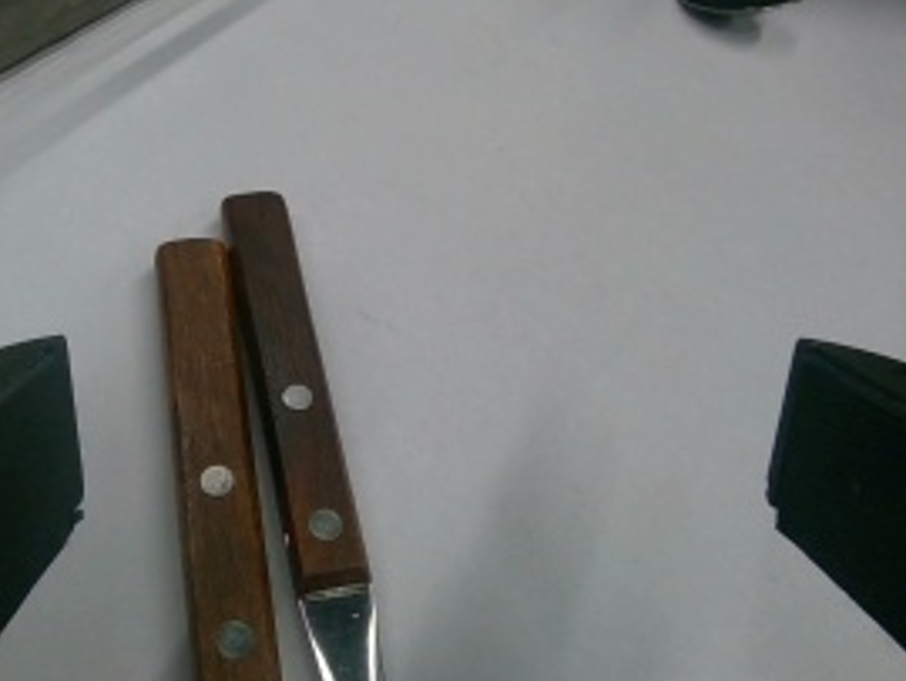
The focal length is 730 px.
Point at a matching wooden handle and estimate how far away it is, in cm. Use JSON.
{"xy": [219, 508], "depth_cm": 12.6}
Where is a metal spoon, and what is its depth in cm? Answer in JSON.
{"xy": [719, 1], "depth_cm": 28.8}
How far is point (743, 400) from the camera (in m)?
0.169
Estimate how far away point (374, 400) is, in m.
0.156
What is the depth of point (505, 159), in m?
0.217
